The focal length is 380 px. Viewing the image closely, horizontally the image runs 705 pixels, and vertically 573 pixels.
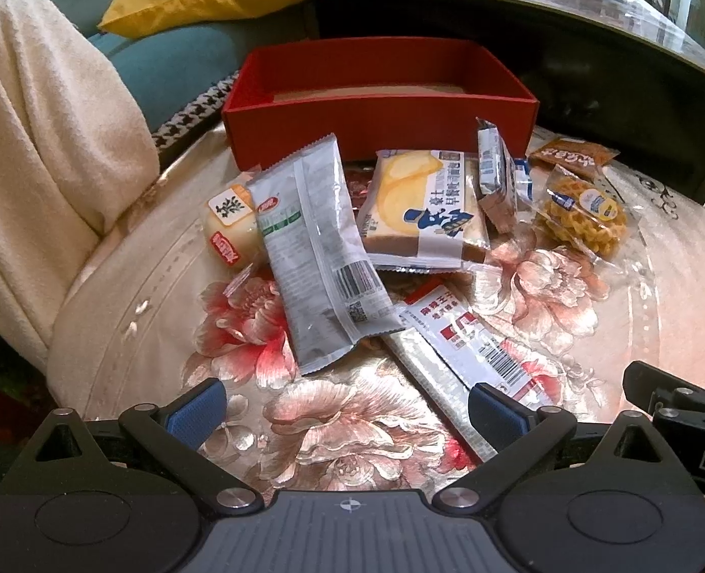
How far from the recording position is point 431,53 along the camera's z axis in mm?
378

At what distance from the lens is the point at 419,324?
8.99 inches

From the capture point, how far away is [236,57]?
334 mm

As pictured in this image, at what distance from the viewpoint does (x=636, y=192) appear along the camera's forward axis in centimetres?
31.1

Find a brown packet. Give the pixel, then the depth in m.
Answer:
(574, 156), 0.315 m

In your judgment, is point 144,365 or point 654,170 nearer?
point 144,365

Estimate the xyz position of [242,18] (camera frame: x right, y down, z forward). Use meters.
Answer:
(-0.119, -0.289, 0.322)

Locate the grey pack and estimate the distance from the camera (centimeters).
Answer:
(316,255), 22.6 centimeters

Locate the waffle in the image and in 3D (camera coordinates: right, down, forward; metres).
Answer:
(579,215), at (0.171, -0.054, 0.246)

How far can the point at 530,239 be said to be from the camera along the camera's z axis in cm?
26.7

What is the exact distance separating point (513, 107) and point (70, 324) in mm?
419

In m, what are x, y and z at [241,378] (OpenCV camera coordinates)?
(-0.068, 0.056, 0.221)

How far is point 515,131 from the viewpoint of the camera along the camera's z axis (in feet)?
0.953

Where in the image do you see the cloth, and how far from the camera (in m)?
[351,427], 0.198 m

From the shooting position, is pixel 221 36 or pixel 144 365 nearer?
pixel 144 365

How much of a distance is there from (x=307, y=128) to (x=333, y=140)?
54 millimetres

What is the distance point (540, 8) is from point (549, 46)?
49 mm

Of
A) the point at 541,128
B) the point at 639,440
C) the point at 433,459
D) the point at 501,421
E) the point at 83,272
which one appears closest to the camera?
the point at 639,440

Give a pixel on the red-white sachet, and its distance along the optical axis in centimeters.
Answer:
(483,346), 21.7 centimeters

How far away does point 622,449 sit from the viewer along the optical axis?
0.232ft

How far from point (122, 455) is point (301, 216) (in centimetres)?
18.3

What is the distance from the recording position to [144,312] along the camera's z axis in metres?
0.257

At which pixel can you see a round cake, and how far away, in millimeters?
(230,230), 251 millimeters
